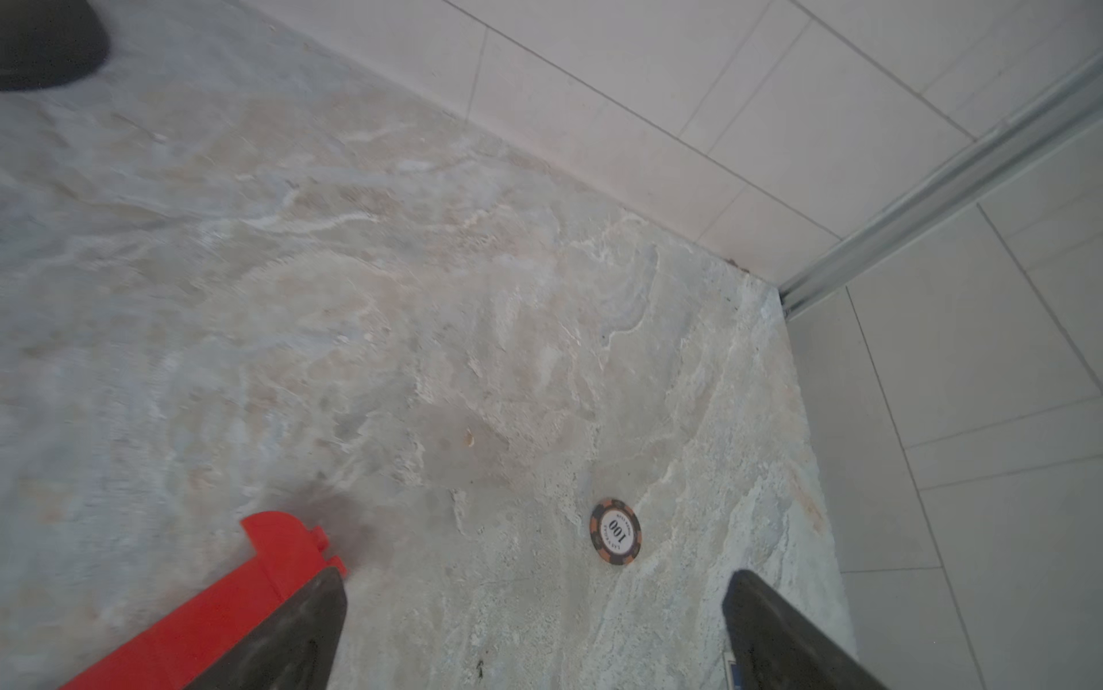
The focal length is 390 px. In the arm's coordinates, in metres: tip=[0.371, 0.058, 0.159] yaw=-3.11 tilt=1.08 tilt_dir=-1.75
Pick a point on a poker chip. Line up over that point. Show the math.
Poker chip: pixel (614, 533)
Where the gripper would land: (440, 611)
Offset right in the image ≈ 0.114 m
Offset up in the image ≈ 0.045 m
Image right, in the arm's axes = (cos(yaw), sin(yaw)) = (cos(-3.11), sin(-3.11)) = (-1.000, -0.032)
Image up, in the arm's axes = (-sin(yaw), cos(yaw)) = (0.032, -1.000)
Move = offset right × image right + offset up × image up = 0.114 × (-1.000, -0.032) + 0.045 × (0.032, -1.000) = (-0.113, -0.049) m
Goal = tip + move = (0.371, 0.058) + (-0.113, -0.049) = (0.258, 0.009) m
Distance to move = √((-0.113)² + (-0.049)²) = 0.123 m
Lined up before moving (within 0.02 m)? 0.123 ≥ 0.02, so no
